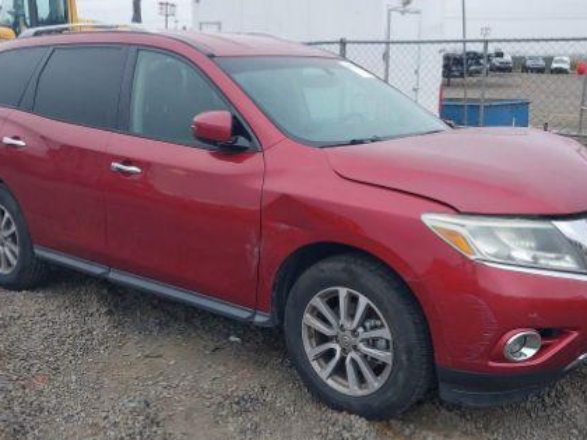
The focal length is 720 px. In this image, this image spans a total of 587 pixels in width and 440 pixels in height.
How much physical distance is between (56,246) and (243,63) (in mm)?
1743

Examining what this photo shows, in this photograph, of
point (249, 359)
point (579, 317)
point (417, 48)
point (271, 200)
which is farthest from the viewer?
point (417, 48)

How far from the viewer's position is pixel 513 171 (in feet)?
10.4

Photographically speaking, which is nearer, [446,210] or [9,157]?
[446,210]

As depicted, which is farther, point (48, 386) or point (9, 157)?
point (9, 157)

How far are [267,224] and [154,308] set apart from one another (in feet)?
5.57

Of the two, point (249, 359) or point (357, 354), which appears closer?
point (357, 354)

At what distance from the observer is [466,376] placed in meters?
3.00

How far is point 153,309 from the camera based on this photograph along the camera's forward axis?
483cm

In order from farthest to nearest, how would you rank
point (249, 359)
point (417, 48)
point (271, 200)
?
point (417, 48) > point (249, 359) > point (271, 200)

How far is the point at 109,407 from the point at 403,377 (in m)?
1.47

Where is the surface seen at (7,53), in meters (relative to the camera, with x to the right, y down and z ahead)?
(-2.05, -1.19, 5.21)

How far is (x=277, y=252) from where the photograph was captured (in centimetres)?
346

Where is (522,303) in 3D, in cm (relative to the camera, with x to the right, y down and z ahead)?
(91, 33, 286)

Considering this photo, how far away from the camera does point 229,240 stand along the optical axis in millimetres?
3638

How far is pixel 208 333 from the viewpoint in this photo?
447 cm

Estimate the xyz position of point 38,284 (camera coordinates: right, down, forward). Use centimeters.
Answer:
(-179, 45, 508)

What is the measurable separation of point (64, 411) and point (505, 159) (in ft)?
7.96

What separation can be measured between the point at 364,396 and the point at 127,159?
1.83m

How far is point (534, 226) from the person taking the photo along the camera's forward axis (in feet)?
9.67

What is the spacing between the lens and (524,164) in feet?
10.8

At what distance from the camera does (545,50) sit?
32.8 feet

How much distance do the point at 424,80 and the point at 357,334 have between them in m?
12.8
